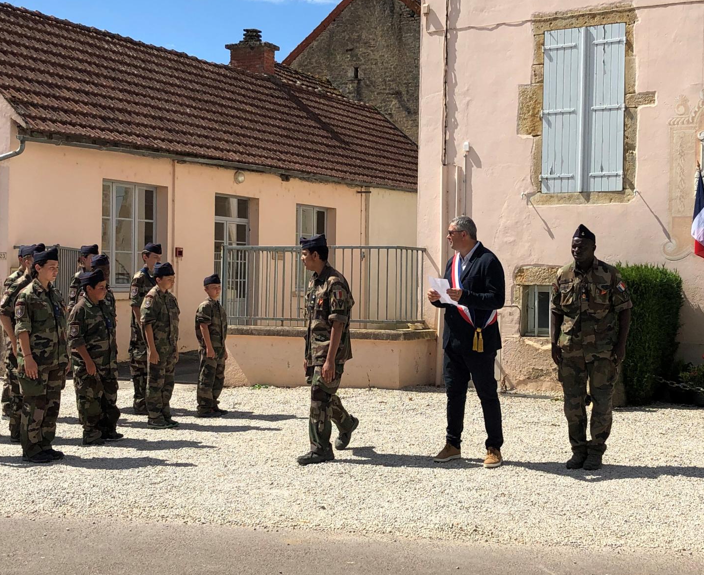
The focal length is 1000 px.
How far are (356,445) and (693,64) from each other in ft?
20.2

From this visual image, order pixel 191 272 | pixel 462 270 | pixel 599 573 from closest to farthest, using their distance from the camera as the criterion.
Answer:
pixel 599 573, pixel 462 270, pixel 191 272

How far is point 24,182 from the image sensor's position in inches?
563

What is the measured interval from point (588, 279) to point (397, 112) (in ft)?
64.4

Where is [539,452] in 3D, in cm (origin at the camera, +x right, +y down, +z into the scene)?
(160, 140, 843)

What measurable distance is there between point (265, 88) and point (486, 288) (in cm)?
1503

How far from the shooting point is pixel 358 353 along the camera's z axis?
12844mm

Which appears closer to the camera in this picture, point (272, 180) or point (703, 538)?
point (703, 538)

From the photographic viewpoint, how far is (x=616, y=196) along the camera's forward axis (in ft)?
38.9

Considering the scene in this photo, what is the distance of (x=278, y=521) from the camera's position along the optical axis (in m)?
6.25

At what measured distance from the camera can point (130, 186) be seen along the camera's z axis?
16.1m

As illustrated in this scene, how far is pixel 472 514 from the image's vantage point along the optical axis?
6.32 m

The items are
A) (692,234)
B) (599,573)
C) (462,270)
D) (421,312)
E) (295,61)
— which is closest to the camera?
(599,573)

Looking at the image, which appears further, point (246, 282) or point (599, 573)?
point (246, 282)

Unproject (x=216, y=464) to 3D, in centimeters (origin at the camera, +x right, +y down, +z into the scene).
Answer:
(-109, 142, 804)

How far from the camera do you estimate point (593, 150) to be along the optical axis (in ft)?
39.4

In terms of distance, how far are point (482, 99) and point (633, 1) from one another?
2.17 metres

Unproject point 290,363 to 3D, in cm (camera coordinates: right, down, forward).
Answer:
(-81, 100, 1319)

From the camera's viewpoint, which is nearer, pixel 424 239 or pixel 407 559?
pixel 407 559

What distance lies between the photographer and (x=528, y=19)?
12465mm

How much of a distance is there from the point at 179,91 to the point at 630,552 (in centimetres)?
1464

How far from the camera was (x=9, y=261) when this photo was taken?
14078mm

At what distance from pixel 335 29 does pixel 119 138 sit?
13.8 meters
